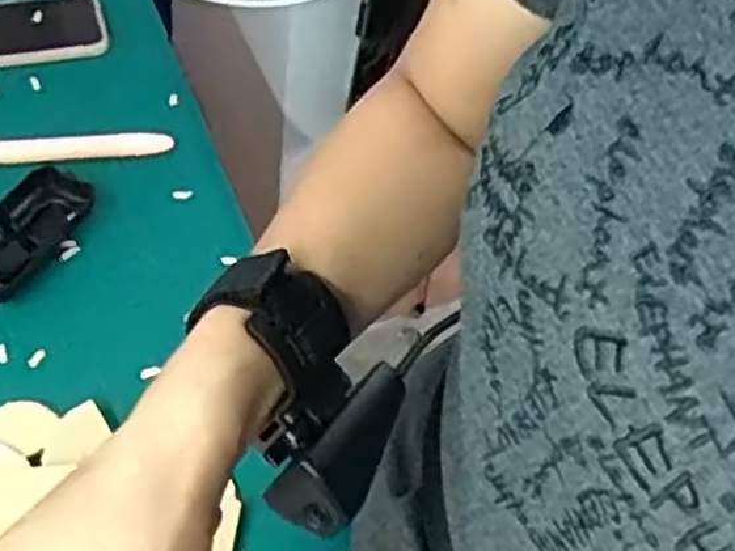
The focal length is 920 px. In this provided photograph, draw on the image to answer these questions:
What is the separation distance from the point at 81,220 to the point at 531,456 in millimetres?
450

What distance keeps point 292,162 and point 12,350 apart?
2.039ft

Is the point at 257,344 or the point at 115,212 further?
the point at 115,212

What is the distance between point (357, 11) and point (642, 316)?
0.846 m

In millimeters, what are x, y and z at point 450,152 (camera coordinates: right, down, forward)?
(33, -50, 372)

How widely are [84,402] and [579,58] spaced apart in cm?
41.1

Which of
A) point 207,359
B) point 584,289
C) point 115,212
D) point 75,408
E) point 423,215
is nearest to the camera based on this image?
point 584,289

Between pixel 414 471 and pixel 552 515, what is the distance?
153 mm

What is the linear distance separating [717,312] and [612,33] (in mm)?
66

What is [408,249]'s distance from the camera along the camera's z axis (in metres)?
0.364

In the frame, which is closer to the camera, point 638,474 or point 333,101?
point 638,474

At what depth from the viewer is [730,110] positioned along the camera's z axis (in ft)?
0.635

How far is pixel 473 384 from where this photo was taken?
27.3 centimetres

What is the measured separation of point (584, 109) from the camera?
8.61 inches

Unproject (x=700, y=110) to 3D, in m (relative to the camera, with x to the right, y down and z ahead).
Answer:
(0.070, -0.035, 0.199)

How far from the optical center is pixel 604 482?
0.732 feet

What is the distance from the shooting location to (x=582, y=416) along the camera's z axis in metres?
0.225

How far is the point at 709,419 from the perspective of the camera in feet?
0.654

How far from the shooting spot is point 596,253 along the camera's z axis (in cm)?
21.7

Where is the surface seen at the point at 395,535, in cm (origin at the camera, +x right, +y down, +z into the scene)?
(1.1, 10.9, 38.4)

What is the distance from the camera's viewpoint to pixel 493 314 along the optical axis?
0.808 feet

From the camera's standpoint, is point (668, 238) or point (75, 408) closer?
point (668, 238)

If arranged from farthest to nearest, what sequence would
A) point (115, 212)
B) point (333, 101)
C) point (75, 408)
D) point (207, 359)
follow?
point (333, 101) → point (115, 212) → point (75, 408) → point (207, 359)
